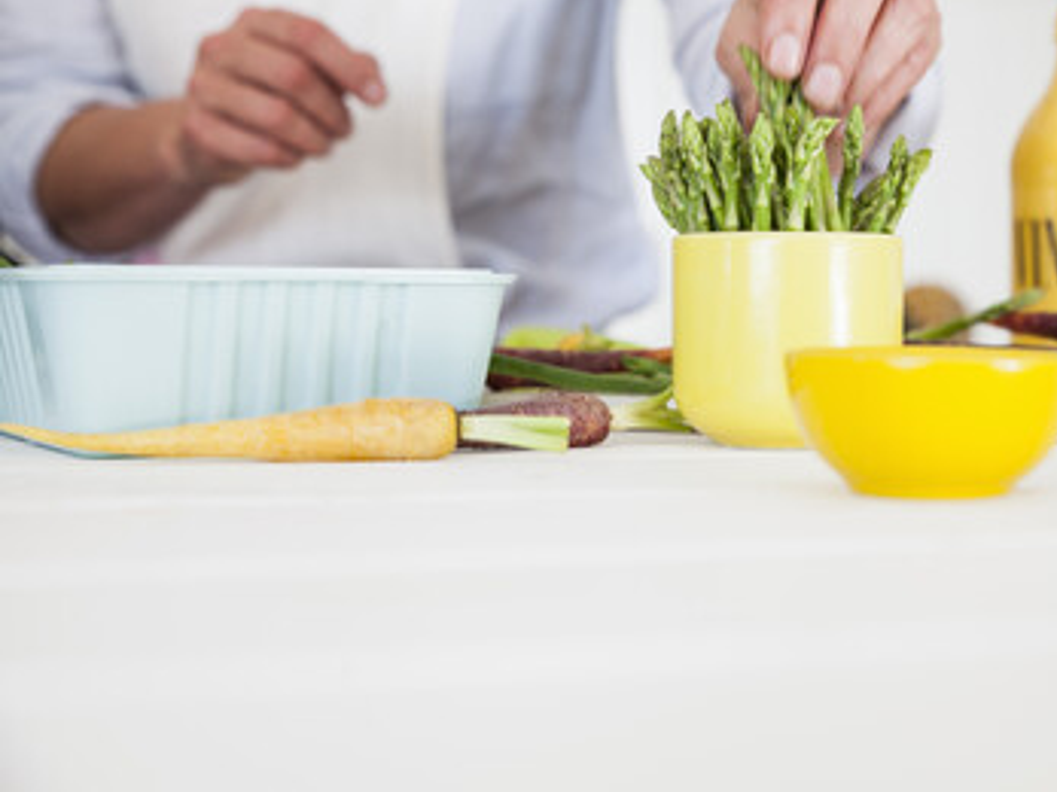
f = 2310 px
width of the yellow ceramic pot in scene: 0.111 metres.
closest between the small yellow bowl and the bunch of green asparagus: The small yellow bowl.
